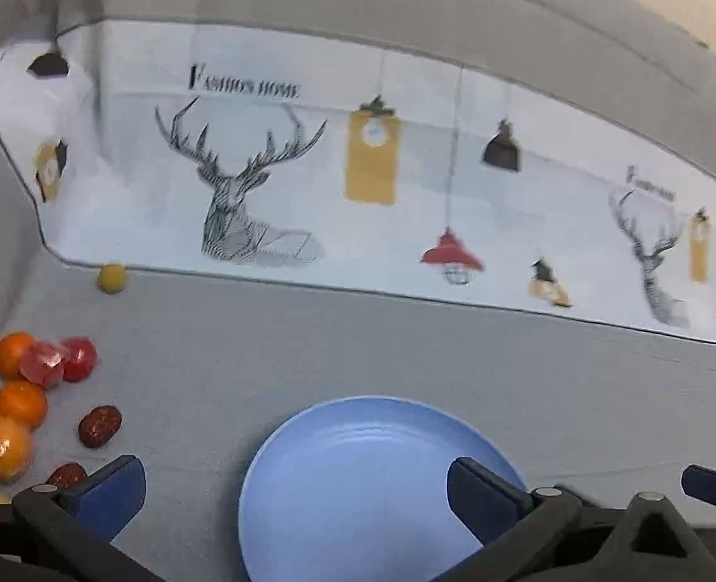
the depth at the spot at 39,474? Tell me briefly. Its depth is about 22.6 cm.
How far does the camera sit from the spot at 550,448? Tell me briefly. The depth is 36.2 cm.
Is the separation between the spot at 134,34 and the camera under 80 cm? yep
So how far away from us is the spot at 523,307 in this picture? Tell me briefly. It's 52.1 cm away.
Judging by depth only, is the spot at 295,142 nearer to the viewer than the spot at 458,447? nope
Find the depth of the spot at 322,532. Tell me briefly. The spot at 322,532 sits about 25.1 cm away.
